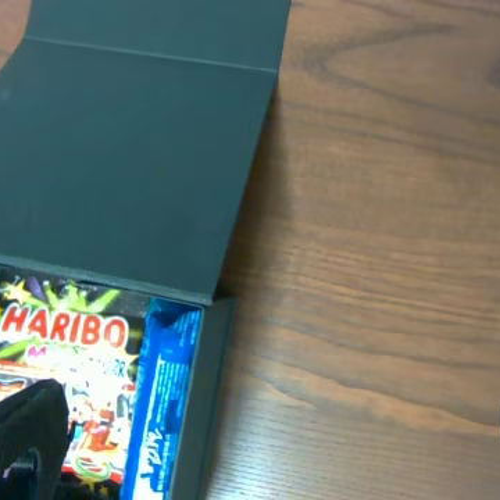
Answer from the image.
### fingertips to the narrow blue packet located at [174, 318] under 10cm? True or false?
false

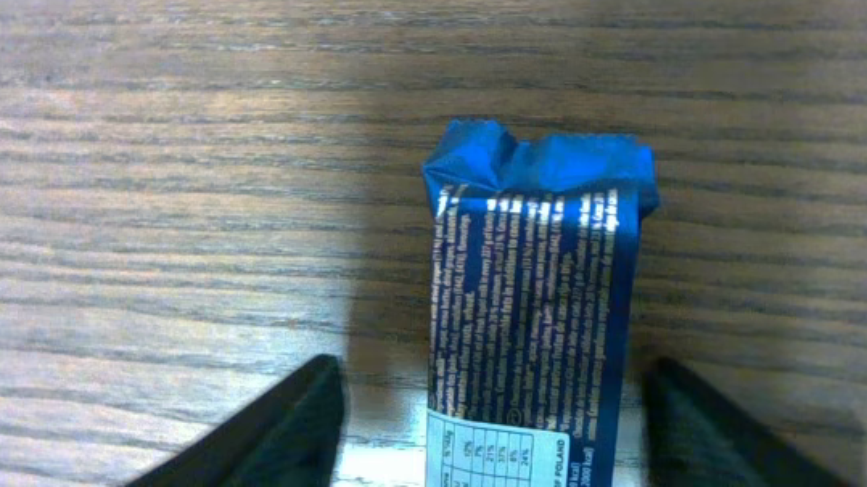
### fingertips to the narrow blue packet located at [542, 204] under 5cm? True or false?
true

